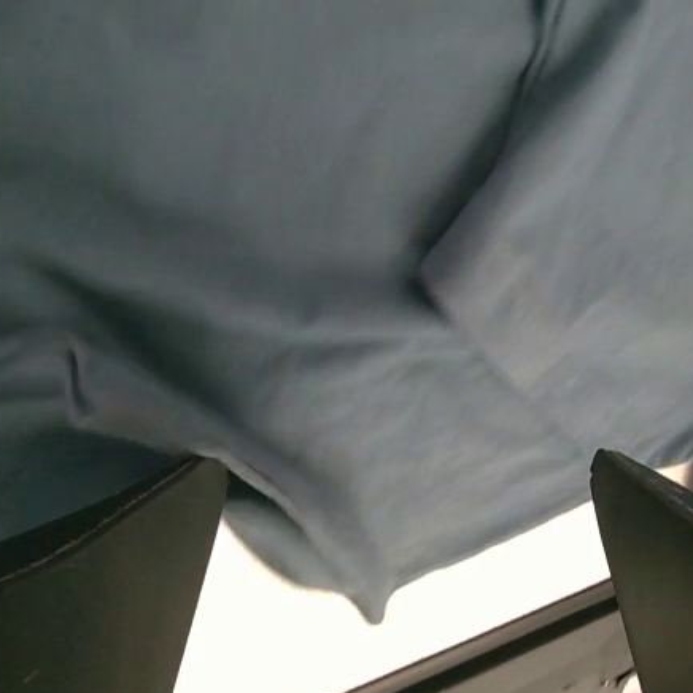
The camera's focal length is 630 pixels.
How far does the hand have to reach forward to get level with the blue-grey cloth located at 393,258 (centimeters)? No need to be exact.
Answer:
About 7 cm
